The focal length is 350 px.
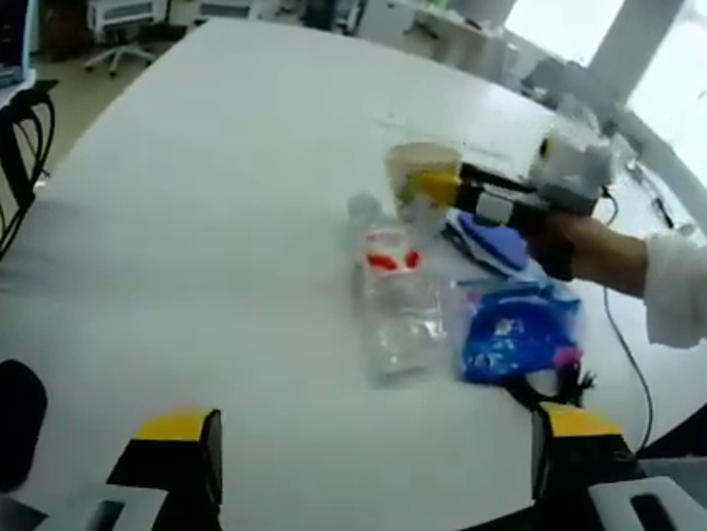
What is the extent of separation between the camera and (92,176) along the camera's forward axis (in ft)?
1.04

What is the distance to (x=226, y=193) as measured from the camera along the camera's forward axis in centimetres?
35.6

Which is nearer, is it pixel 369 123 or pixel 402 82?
pixel 369 123

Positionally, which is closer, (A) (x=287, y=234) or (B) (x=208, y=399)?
(B) (x=208, y=399)

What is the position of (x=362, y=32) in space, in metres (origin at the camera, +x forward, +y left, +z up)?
(2.552, -0.063, 1.997)

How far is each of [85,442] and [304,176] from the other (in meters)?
0.36

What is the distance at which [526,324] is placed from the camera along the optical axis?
31.0 centimetres

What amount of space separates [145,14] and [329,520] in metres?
2.84

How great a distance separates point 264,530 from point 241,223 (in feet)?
0.89

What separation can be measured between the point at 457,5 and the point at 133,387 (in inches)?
231.46

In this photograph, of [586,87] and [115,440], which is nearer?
[115,440]

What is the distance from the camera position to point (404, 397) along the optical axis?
26.6cm

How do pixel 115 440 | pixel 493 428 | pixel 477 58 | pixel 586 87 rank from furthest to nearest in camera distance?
pixel 477 58, pixel 586 87, pixel 493 428, pixel 115 440

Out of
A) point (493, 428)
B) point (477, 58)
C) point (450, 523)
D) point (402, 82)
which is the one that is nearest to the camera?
point (450, 523)

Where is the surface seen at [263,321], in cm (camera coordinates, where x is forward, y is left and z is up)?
(27.6, 7.3, -4.5)

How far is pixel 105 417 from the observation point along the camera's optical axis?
18.6 centimetres

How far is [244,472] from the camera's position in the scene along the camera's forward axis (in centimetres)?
19.8

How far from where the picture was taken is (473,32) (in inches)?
106.57

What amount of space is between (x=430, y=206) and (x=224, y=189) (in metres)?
0.22

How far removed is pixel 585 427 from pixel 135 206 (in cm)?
38.7

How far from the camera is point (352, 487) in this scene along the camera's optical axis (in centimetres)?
21.0

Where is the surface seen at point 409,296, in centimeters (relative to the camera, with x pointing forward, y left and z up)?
(28.0, -4.5, -2.5)

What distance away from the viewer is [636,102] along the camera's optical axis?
1860mm
